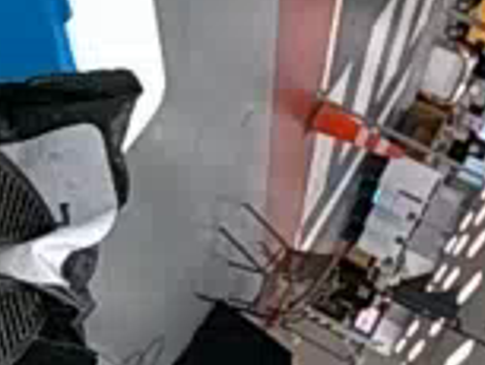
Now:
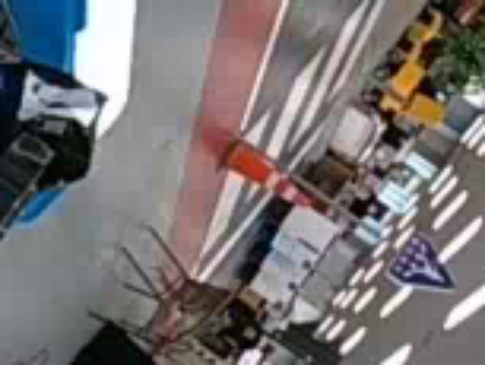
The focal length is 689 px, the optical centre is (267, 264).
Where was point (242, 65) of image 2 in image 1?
[313, 23]
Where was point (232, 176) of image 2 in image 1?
[321, 138]
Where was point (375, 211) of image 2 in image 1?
[477, 150]
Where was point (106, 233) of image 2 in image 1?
[202, 215]
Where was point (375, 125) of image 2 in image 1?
[465, 60]
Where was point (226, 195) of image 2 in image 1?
[318, 158]
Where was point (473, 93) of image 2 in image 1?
out of view
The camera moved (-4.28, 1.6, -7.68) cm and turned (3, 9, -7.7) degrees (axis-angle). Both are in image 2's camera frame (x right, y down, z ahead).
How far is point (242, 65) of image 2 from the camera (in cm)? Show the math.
Match in image 1: (313, 23)
Lens distortion: small
With the camera's turn undone = (313, 23) rotated by (-3, -9, 7.7) degrees = (234, 64)
Shift in x = 234 - 242 = -8 px, too small to triangulate
Estimated depth ~ 406.0 cm
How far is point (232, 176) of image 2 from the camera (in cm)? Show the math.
Match in image 1: (321, 138)
Lens distortion: small
With the camera's turn undone = (321, 138) rotated by (-3, -9, 7.7) degrees = (227, 176)
Shift in x = 227 - 232 = -5 px, too small to triangulate
Estimated depth ~ 559.6 cm
